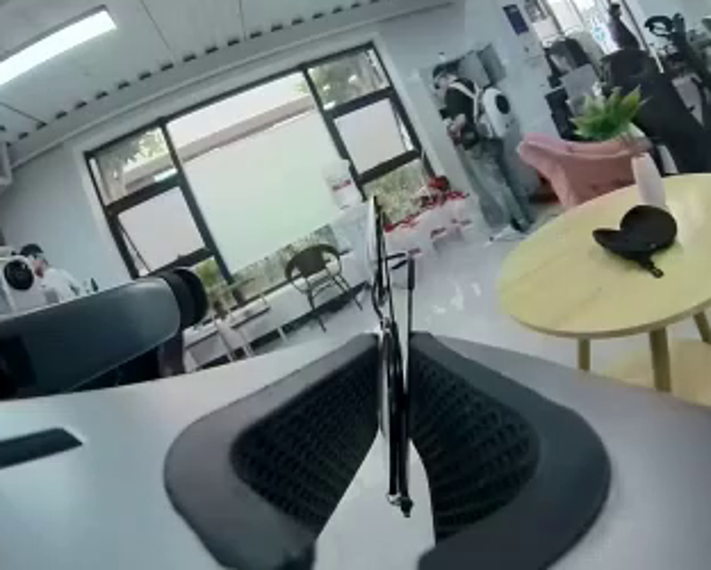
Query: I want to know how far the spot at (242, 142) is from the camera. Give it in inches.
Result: About 133.1in.
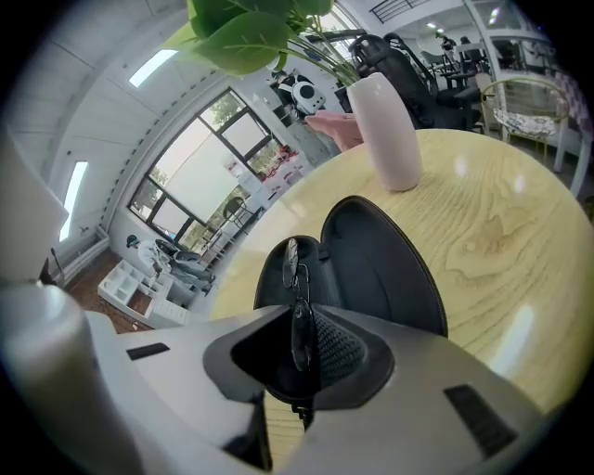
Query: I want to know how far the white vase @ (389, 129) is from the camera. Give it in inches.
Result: About 3.9in.
